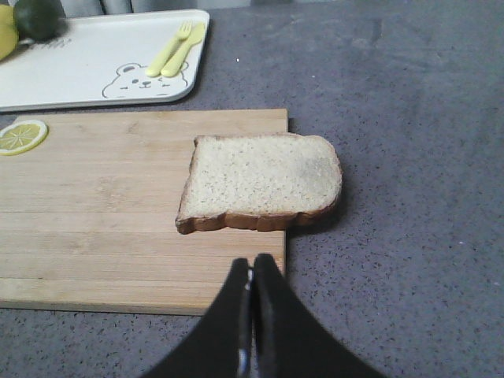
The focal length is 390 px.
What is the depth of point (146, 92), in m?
0.51
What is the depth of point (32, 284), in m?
0.30
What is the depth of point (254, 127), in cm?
41.4
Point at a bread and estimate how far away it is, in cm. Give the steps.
Pixel: (264, 181)
Endpoints: (185, 184), (341, 180)
Size in pixels = sqrt((341 - 185)**2 + (184 - 180)**2) = 156 px
Real size ~ 13.5 cm
Distance = focal length * real size / size in pixels = 390 * 13.5 / 156 = 33.8 cm
